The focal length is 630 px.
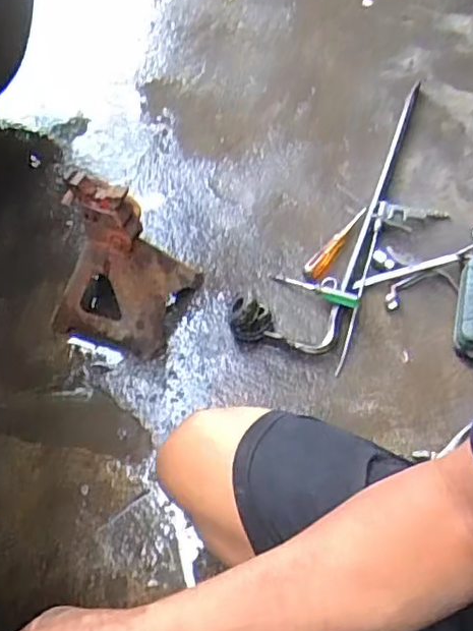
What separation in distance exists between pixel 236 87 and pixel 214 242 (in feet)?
1.49

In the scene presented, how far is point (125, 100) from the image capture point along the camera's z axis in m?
1.36

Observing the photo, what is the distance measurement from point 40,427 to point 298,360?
1.339 ft

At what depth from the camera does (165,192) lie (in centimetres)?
120.8

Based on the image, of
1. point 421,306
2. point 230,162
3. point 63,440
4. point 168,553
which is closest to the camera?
point 168,553

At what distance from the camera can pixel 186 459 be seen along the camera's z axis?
1.996 ft

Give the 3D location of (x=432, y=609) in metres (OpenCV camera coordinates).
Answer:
(0.126, 0.188, 0.406)

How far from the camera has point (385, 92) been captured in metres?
1.34

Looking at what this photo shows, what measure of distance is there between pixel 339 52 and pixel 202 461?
3.737 feet

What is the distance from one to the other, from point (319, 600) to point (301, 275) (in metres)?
0.72

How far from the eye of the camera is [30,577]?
0.82 m

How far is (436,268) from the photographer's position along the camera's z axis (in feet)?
3.46

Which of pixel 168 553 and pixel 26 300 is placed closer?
pixel 168 553

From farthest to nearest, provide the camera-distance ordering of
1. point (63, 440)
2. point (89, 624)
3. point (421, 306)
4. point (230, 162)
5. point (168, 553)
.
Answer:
point (230, 162)
point (421, 306)
point (63, 440)
point (168, 553)
point (89, 624)

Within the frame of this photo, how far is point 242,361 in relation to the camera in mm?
992

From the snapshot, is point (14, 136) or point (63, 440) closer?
point (63, 440)

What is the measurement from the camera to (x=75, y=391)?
0.97 m

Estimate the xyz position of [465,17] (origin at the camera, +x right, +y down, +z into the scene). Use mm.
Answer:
(548, -713, 1502)

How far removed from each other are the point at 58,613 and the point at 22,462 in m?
0.53

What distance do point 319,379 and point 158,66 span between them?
0.85 meters

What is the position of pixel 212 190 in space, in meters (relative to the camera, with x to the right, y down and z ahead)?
(-0.047, -0.241, 1.207)

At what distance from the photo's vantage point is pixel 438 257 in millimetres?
1061

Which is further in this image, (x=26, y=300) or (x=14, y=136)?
(x=14, y=136)
